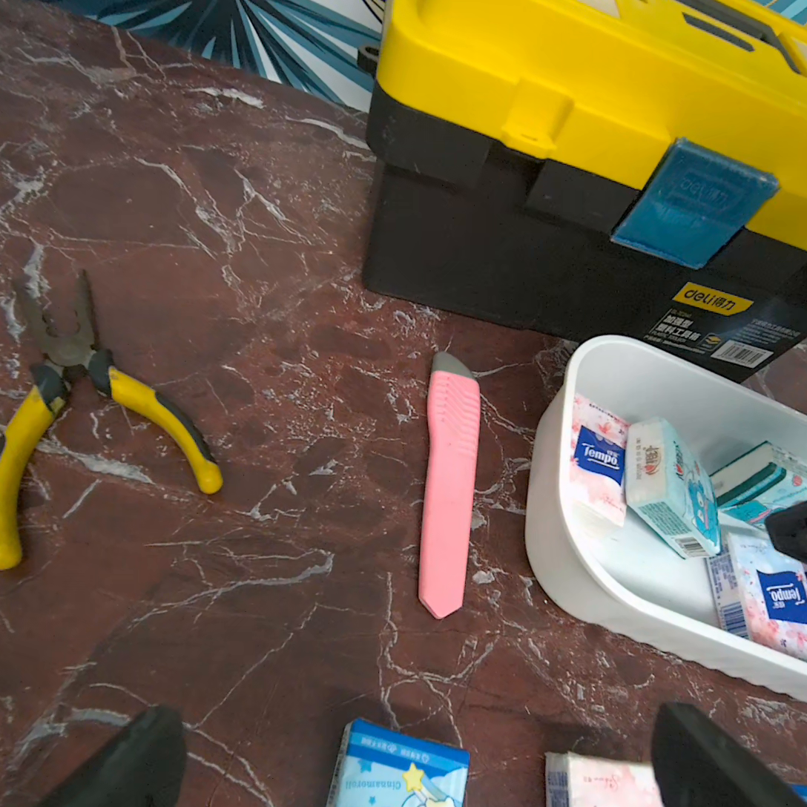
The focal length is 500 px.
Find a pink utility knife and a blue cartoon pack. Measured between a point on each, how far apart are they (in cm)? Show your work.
Pink utility knife: pixel (455, 409), depth ~ 31.1 cm
Blue cartoon pack: pixel (400, 780), depth ~ 20.0 cm
Offset across the image ~ 14.9 cm
Depth offset = 31.1 - 20.0 = 11.1 cm
Straight-line distance = sqrt(offset across the image**2 + depth offset**2) = sqrt(14.9**2 + 11.1**2) = 18.6 cm
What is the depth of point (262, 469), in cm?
27.2
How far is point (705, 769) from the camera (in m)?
0.079
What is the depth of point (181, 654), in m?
0.221
